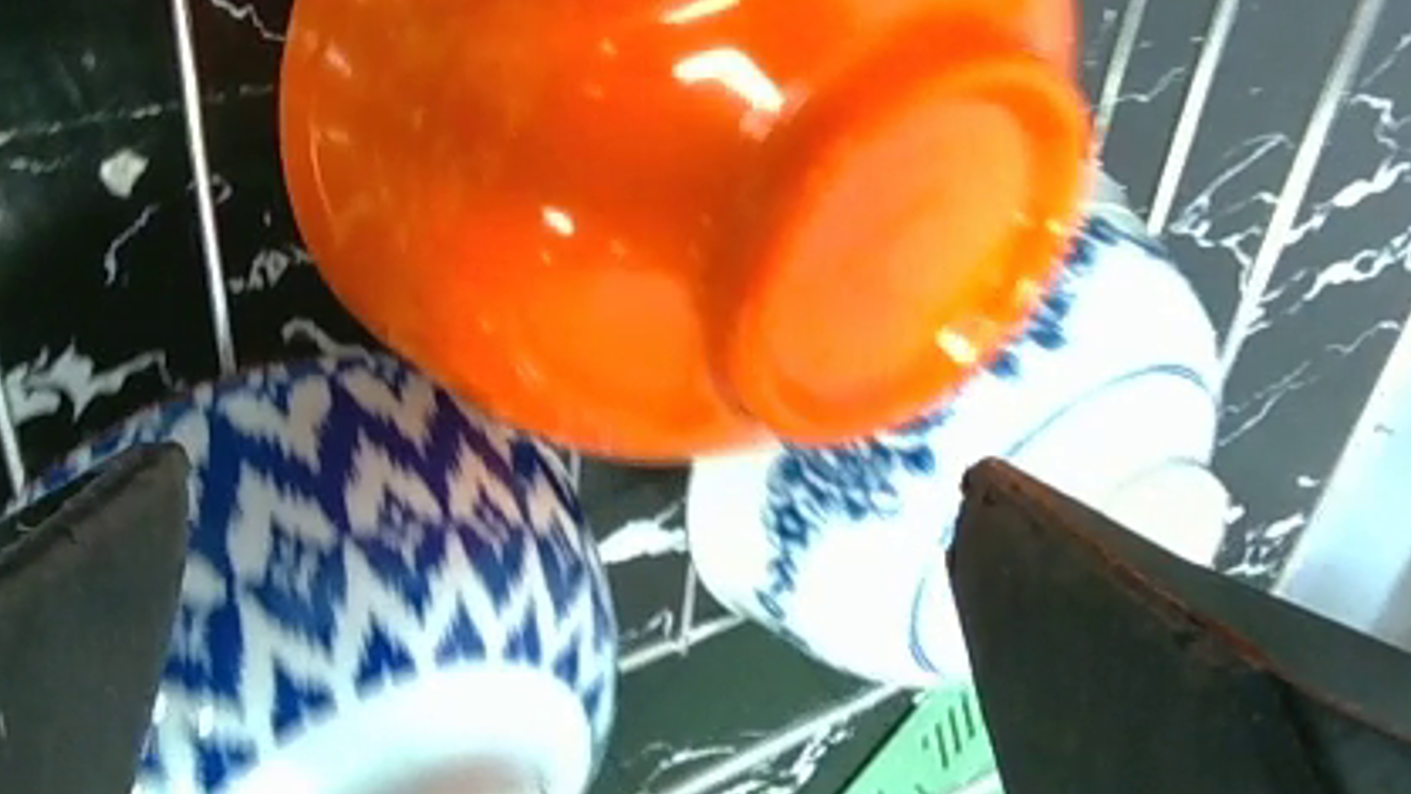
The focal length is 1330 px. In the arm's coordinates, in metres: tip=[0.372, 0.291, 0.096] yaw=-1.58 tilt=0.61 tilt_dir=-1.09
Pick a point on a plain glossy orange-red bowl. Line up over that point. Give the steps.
Plain glossy orange-red bowl: pixel (663, 130)
Spot straight below the gripper: (489, 401)
Error right in the picture ~ 0.016 m
Error up in the picture ~ 0.037 m
Picture right, in the arm's axes = (cos(yaw), sin(yaw)) = (cos(-1.58), sin(-1.58)) = (-0.009, -1.000)
Picture up, in the arm's axes = (-sin(yaw), cos(yaw)) = (1.000, -0.009)
Move = error right * picture right + error up * picture up = 0.016 * (-0.009, -1.000) + 0.037 * (1.000, -0.009) = (0.037, -0.016) m
Goal = tip + move = (0.372, 0.291) + (0.037, -0.016) = (0.409, 0.275) m
Distance to move = sqrt(0.037**2 + (-0.016)**2) = 0.040 m
Lined up before moving (within 0.02 m)? 0.040 >= 0.02, so no
